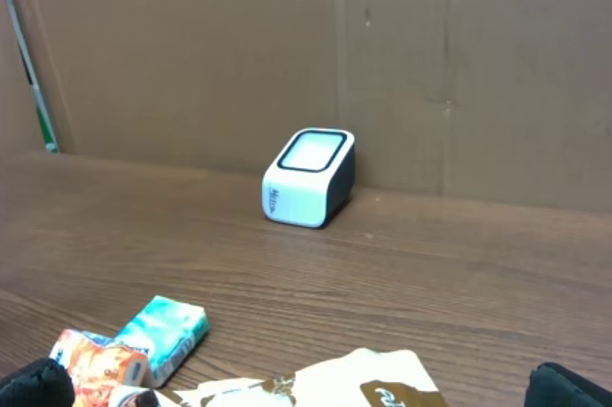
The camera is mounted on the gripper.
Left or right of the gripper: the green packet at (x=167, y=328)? left
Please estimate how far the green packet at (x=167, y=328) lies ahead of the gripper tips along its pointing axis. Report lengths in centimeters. 23.2
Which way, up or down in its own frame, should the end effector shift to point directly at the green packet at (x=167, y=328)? down
